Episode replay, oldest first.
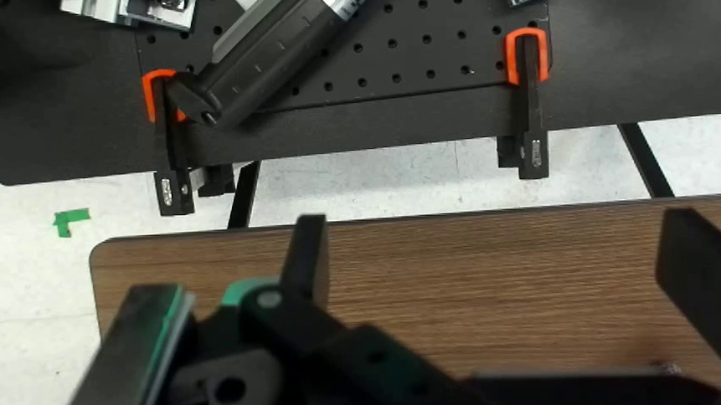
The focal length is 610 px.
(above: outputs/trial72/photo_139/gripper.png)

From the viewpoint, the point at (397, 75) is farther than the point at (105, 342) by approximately 14.3 in.
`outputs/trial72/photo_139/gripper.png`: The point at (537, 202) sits 47.0 in from the camera.
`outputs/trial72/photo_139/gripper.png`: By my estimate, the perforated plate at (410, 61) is 18.1 in from the camera.
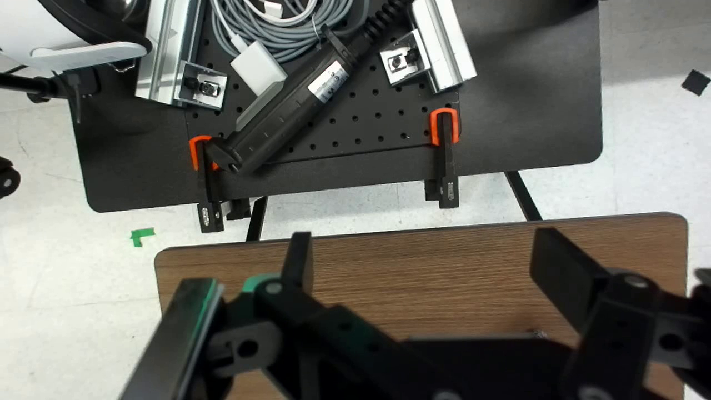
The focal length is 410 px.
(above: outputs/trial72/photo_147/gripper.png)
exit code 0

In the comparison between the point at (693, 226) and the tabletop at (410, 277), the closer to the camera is the tabletop at (410, 277).
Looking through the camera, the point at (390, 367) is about 3.0 in away.
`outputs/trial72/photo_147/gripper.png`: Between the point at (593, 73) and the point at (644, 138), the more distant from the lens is the point at (644, 138).
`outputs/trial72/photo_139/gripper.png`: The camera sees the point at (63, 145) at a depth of 19.9 in.
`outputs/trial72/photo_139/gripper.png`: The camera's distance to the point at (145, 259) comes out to 20.8 in.
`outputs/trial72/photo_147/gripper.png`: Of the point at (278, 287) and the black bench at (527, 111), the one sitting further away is the black bench at (527, 111).
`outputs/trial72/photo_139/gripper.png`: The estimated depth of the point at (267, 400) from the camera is 4.7 in.
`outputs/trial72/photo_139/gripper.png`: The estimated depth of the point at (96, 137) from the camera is 19.7 in.
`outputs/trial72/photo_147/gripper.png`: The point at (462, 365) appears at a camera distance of 3.4 in.
